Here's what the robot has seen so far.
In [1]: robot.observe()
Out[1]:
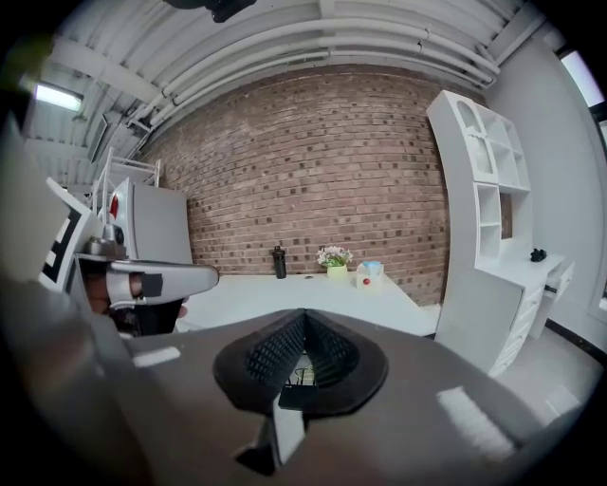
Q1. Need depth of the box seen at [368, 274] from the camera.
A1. 61.6 cm

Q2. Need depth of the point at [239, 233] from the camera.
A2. 104.0 cm

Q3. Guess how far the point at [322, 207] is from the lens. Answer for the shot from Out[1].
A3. 92.8 cm

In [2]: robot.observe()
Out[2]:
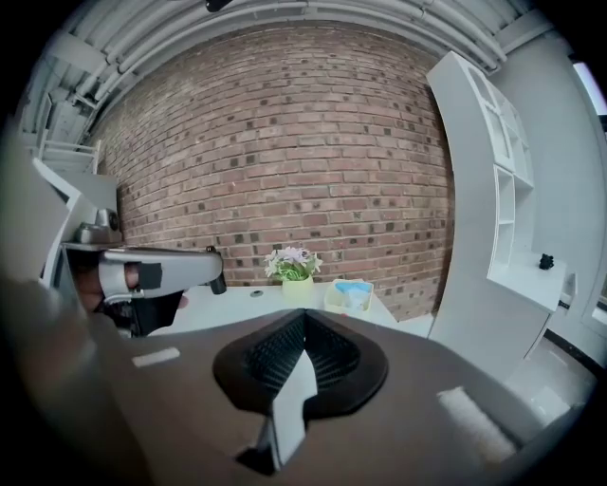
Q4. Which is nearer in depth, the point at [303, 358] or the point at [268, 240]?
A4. the point at [303, 358]

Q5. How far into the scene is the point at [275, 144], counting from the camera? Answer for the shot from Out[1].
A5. 91.5 cm

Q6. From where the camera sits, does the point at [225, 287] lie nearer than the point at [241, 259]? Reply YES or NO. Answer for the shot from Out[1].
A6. YES

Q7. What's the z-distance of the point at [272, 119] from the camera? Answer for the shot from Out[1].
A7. 89.0 cm

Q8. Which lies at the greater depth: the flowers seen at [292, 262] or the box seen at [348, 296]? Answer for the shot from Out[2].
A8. the flowers

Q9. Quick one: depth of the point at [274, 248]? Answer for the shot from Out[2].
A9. 63.1 cm

